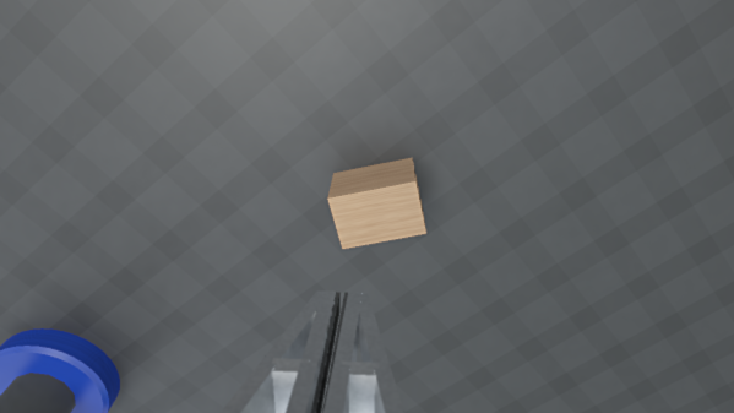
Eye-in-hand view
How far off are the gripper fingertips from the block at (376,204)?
17.5 cm from the fingertips.
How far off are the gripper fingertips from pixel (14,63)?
28.2 cm from the fingertips.
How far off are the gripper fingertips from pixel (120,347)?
33.7 cm from the fingertips.
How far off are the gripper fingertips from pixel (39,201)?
30.0 cm from the fingertips.
